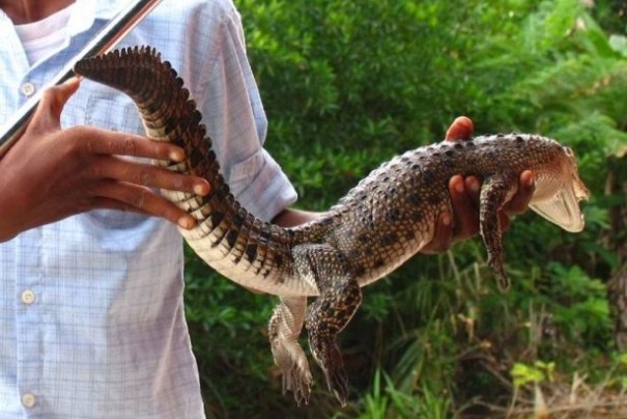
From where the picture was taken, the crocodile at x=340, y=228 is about 1.3 m away.
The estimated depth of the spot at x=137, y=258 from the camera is 1.3 m.
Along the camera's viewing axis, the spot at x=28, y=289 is 1.3 m out.
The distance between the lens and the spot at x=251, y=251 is 1.2 m.
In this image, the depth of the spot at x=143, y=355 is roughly 1.3 m.
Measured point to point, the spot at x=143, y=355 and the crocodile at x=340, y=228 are 0.2 m apart.
